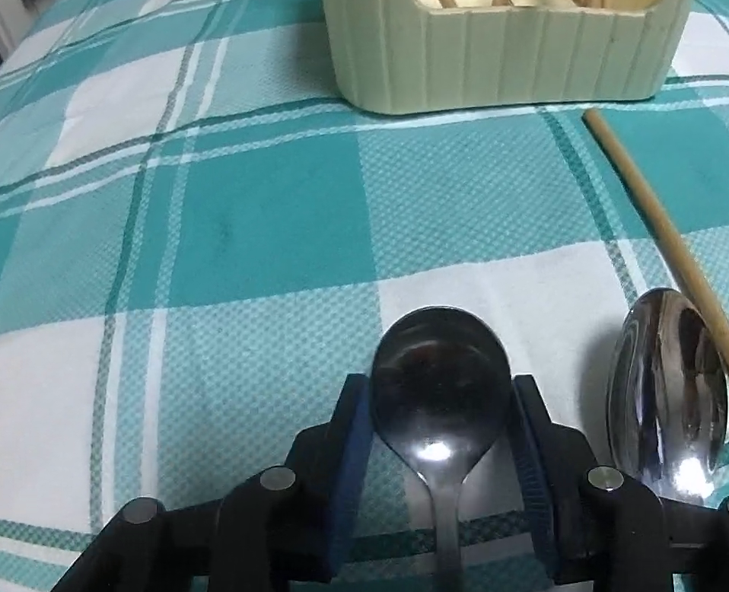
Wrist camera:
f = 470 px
I'd like the distance from the camera to point x=113, y=4. Reply in plain English. Answer: In camera coordinates, point x=113, y=4 has a depth of 32.4 centimetres.
Point x=242, y=154 or point x=395, y=297: which one is farther away from the camera? Reply in plain English. Answer: From the camera's viewpoint, the farther of point x=242, y=154 and point x=395, y=297 is point x=242, y=154.
Let me know the depth of point x=470, y=121. Reply in plain English. Answer: From the viewpoint of this photo, point x=470, y=121 is 17.7 centimetres away.
Please report the distance between the lens and point x=568, y=590. Reply in plain English. Answer: Point x=568, y=590 appears at a camera distance of 9.3 centimetres.
So which is further, point x=434, y=217 or point x=84, y=97? Reply in plain English. Answer: Of point x=434, y=217 and point x=84, y=97, the camera is farther from point x=84, y=97.
Distance from point x=84, y=97 to point x=434, y=217? Reply in plain English. Answer: Between point x=434, y=217 and point x=84, y=97, the distance is 23.8 centimetres.
